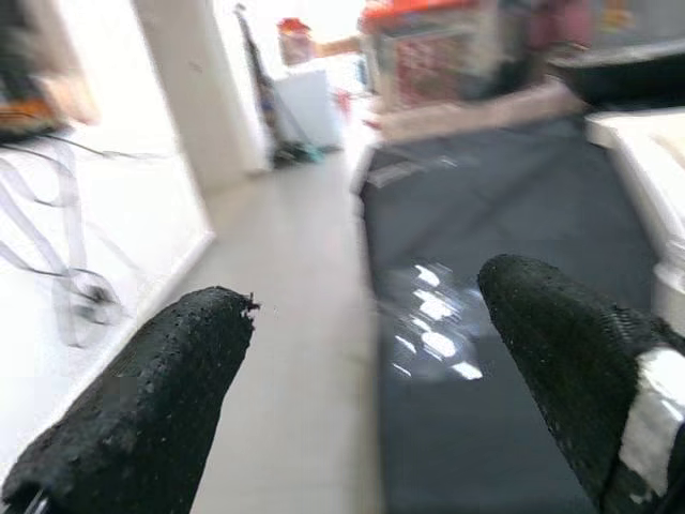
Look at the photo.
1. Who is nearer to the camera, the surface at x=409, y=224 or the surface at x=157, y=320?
the surface at x=157, y=320
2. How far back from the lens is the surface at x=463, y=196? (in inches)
23.0 inches
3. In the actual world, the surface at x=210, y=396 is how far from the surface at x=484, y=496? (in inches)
7.8 inches
